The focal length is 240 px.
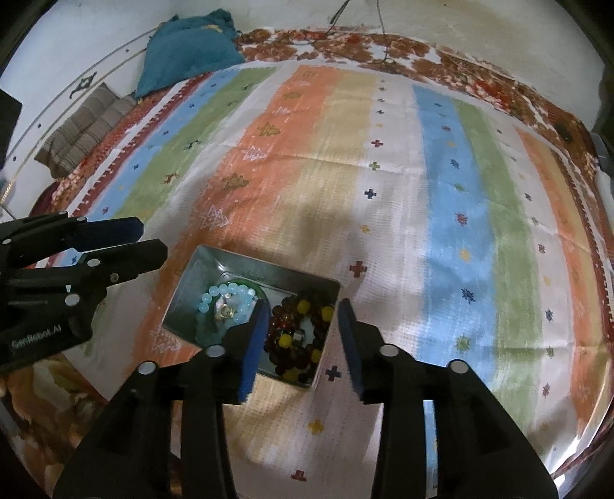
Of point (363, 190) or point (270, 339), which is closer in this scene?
point (270, 339)

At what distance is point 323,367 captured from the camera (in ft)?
0.689

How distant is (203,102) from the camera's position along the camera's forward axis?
1.551 feet

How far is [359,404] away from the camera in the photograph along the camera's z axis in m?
0.185

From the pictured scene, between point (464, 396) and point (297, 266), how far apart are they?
0.732 feet

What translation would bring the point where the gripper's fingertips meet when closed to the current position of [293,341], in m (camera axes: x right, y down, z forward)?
(-0.014, 0.052, 0.089)

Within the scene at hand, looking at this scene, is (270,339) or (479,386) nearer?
(479,386)

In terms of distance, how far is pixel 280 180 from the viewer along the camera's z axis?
1.066ft

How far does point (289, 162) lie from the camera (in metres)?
0.342

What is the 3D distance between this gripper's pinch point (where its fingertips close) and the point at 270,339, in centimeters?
11.4

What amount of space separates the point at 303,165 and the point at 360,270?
0.183 metres

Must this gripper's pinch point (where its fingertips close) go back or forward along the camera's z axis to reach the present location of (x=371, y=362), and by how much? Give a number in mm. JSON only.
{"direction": "back", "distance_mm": 54}

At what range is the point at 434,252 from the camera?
26.1cm

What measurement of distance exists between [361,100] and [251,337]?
0.508m

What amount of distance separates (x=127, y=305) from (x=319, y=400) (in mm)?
259

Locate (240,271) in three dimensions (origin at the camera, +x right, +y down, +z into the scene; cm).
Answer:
(-7.0, 2.2, 24.5)

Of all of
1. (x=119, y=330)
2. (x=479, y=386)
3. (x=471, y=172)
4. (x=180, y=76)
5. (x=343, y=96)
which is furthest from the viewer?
(x=180, y=76)

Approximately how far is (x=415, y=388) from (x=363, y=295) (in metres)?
0.185

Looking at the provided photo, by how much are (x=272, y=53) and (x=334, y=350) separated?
0.869m

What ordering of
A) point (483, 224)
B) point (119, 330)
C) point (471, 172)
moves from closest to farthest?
point (119, 330) → point (483, 224) → point (471, 172)

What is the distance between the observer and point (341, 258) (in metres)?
0.266

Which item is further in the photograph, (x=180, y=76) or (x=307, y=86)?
(x=180, y=76)

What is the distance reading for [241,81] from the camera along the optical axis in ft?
1.658

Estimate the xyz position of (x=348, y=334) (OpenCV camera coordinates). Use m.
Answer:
(0.018, 0.036, 0.096)

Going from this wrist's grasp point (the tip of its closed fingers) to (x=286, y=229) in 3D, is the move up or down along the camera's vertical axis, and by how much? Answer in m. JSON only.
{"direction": "up", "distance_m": 0.063}

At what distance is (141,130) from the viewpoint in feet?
1.490

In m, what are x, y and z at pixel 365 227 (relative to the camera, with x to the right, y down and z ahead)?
(0.072, -0.029, 0.282)
